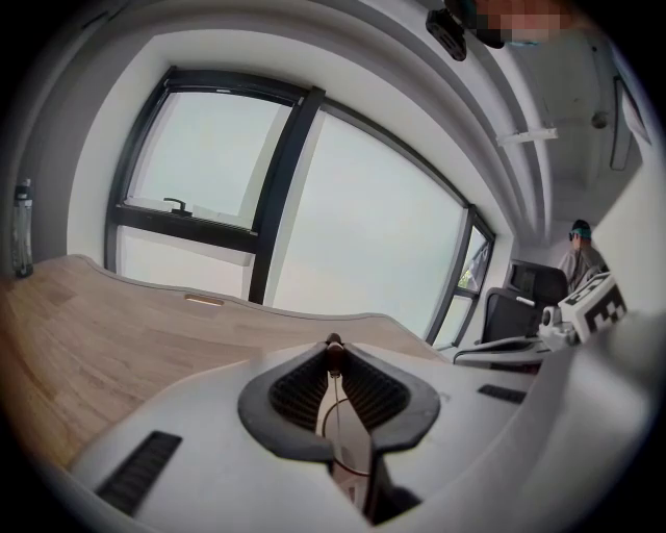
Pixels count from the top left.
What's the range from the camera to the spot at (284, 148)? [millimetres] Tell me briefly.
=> Around 608 millimetres.
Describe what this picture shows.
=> A fisheye view shows a gripper with dark, ribbed jaws in front of a light wooden desktop by dark-framed windows, with a clear bottle at the left and a black office chair and a person in the background at the right.
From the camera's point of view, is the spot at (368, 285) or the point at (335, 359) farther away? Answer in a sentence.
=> The spot at (368, 285) is farther.
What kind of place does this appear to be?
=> It appears to be an office-like room with a wooden desktop beside large windows.
